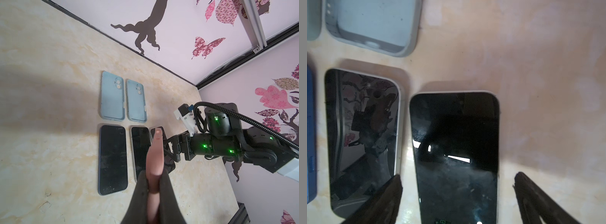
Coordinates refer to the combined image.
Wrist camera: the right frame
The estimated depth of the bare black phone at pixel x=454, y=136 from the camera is 10.4 centimetres.
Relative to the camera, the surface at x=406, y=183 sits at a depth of 13.1 centimetres.
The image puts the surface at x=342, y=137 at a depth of 12.0 centimetres.
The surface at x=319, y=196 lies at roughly 15.2 centimetres from the camera.
